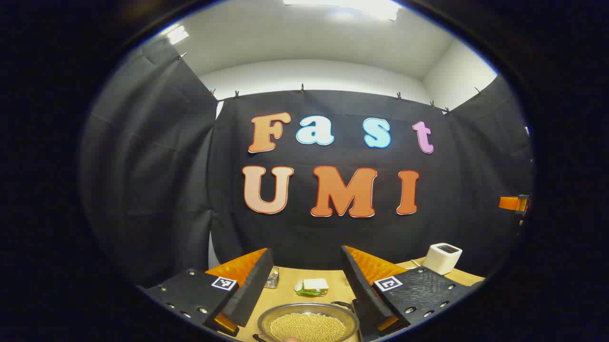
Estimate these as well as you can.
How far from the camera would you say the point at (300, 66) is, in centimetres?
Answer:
109.5 centimetres
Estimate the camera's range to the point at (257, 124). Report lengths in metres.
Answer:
0.922 metres
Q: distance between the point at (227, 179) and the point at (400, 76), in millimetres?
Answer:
1861 millimetres
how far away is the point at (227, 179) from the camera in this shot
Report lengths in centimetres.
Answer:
91.6 centimetres
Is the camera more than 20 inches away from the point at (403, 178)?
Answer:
yes
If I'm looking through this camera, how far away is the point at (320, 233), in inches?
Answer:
31.6 inches
